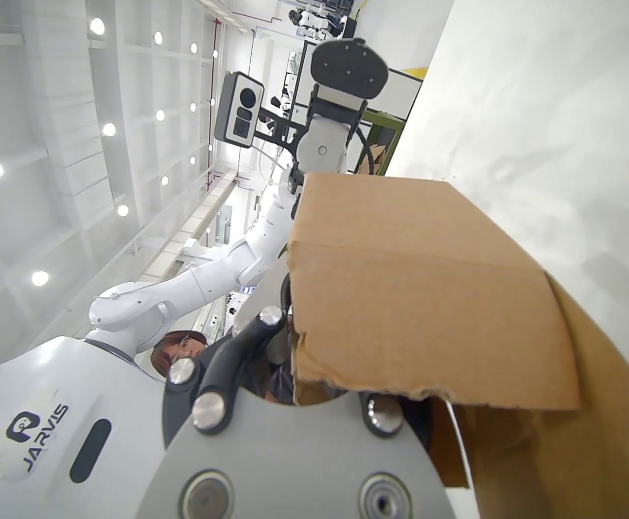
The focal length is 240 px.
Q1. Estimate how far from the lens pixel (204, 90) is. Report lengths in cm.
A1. 630.3 cm

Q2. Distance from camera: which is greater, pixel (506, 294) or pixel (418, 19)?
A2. Pixel (418, 19)

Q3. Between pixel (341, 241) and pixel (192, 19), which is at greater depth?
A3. Pixel (192, 19)

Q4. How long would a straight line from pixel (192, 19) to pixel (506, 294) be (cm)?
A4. 794.4 cm

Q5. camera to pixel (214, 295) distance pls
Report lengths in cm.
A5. 50.2 cm

